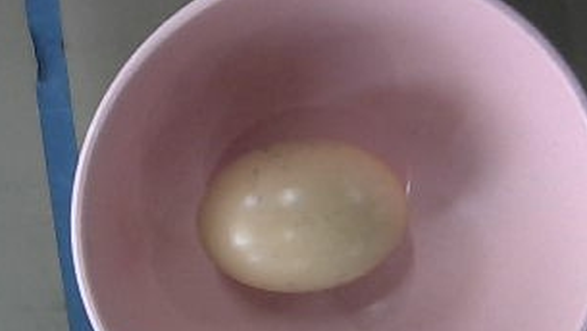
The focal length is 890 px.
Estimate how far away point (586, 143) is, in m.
0.220
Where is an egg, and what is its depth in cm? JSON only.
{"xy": [299, 216], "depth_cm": 24.3}
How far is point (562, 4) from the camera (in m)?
0.265
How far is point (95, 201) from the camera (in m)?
0.226
